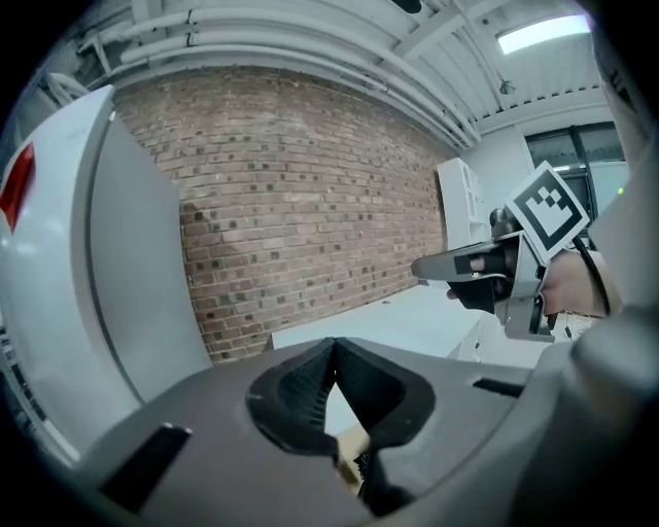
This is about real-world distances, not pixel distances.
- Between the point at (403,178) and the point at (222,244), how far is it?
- Looks like 138.6 cm.
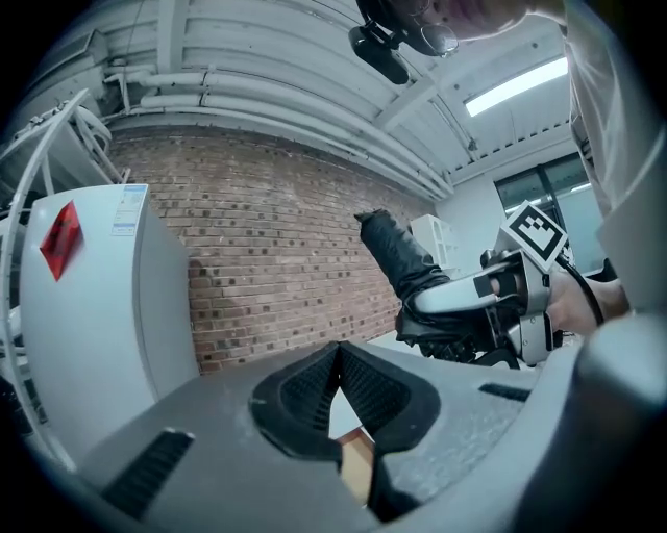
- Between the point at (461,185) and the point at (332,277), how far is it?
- Looks like 283.3 cm.
